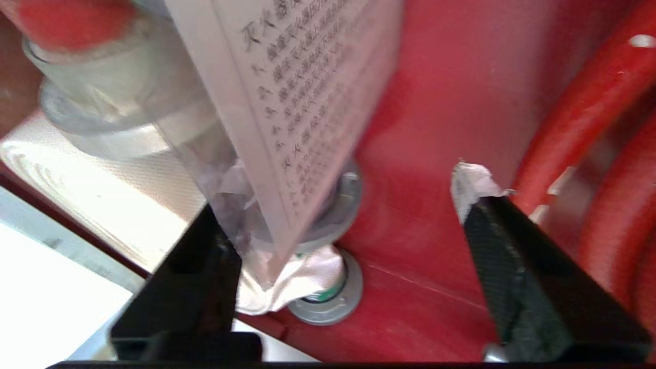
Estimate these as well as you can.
The depth of the point at column 398, row 340 is 38.9 centimeters.
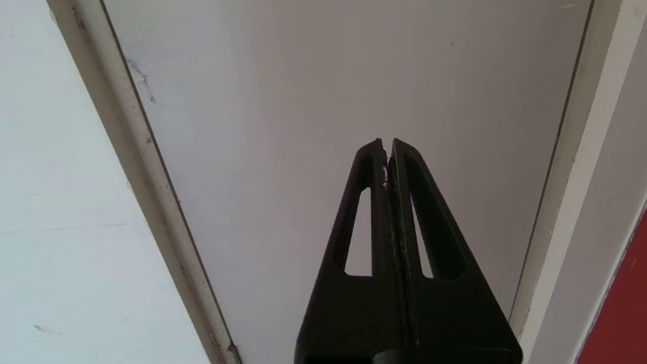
The depth of the point at column 169, row 195 is 60.7 centimeters.
